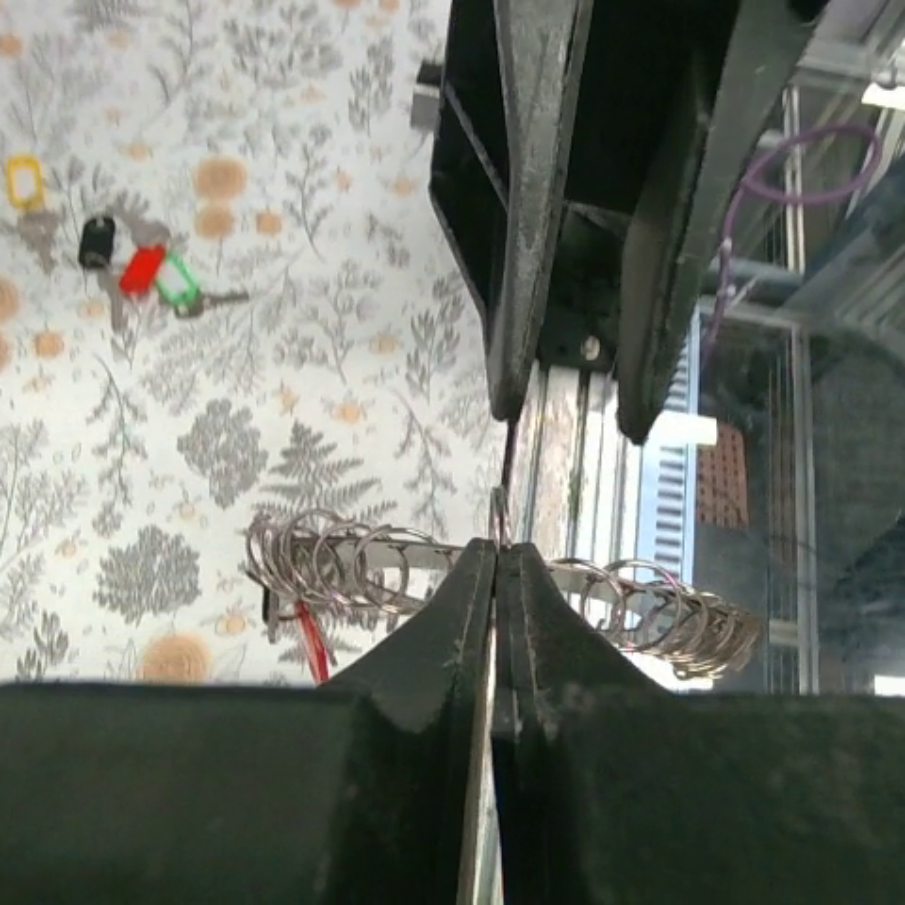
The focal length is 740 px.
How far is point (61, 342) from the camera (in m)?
0.493
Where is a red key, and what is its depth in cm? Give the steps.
Location: (142, 268)
Endpoints: (130, 293), (153, 248)
Size in pixels = sqrt((153 - 130)^2 + (293 - 248)^2) = 51 px
Real size: about 3.7 cm
Distance = focal length * real size / size in pixels = 740 * 3.7 / 51 = 53.7 cm
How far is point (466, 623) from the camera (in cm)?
9.6
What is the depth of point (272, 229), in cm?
54.4
